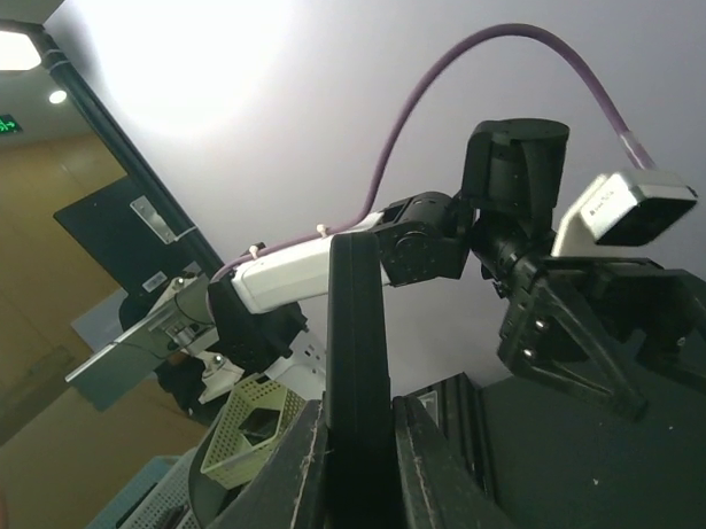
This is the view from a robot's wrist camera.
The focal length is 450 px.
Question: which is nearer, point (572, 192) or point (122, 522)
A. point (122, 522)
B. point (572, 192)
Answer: B.

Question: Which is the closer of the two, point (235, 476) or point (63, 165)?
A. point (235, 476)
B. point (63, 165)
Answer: A.

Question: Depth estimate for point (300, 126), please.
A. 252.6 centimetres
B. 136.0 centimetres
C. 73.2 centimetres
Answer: C.

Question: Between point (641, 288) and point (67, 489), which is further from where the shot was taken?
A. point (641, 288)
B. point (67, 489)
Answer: B.

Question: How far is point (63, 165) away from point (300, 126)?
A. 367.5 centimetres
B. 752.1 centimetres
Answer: A.

